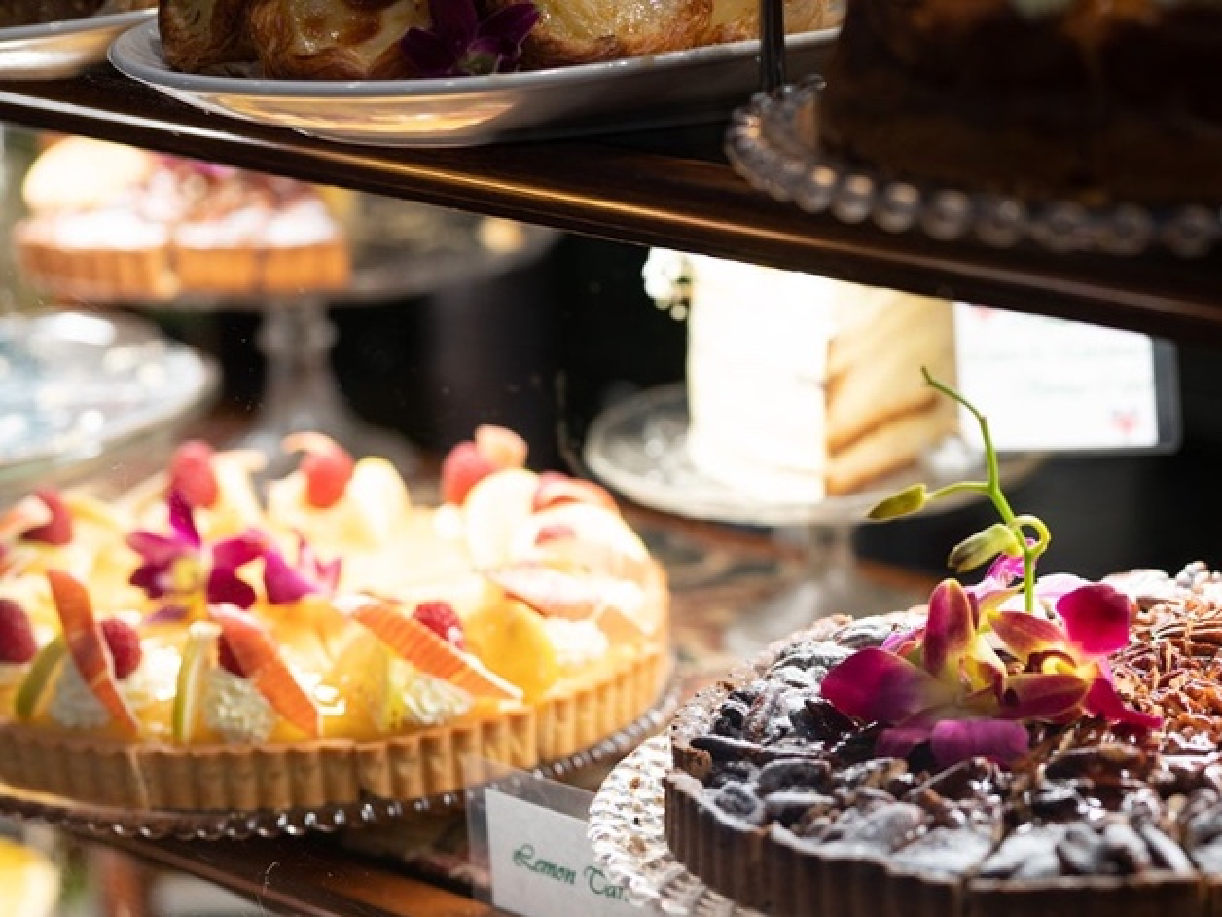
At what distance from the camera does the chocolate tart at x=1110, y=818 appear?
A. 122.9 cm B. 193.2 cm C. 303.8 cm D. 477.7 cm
A

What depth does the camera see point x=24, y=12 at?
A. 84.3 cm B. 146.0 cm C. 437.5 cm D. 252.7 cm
B

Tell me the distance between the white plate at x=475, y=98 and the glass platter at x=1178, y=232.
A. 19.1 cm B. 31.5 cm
B

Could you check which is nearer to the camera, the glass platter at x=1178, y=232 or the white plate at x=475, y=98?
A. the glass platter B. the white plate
A

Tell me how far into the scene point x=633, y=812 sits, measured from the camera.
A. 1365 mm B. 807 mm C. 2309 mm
A

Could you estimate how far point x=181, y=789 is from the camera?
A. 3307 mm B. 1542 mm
B

